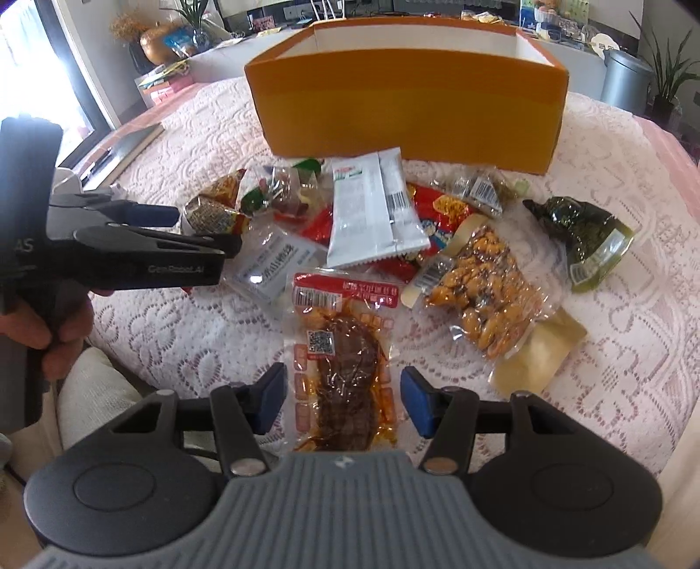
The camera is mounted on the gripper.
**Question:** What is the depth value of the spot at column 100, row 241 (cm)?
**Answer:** roughly 11.9 centimeters

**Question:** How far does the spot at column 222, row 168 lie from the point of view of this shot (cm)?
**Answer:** roughly 34.5 centimeters

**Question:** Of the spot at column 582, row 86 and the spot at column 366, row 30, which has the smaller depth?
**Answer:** the spot at column 366, row 30

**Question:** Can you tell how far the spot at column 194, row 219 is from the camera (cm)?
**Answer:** roughly 22.0 centimeters

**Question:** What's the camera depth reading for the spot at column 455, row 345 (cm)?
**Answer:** roughly 19.3 centimeters

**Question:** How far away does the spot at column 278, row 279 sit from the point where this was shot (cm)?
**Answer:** roughly 21.7 centimeters

